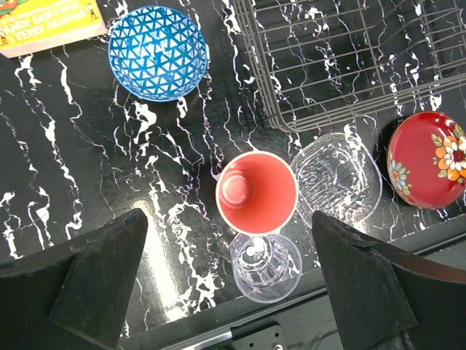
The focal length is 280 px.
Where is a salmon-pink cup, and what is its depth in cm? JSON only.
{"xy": [256, 191], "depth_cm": 40.8}
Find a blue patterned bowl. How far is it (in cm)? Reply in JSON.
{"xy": [157, 47], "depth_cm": 38.8}
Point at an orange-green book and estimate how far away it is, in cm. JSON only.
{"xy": [34, 25], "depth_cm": 35.3}
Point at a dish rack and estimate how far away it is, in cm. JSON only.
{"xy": [332, 61], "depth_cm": 44.6}
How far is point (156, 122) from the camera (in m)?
0.400
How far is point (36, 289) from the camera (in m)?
0.065
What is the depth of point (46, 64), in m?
0.376
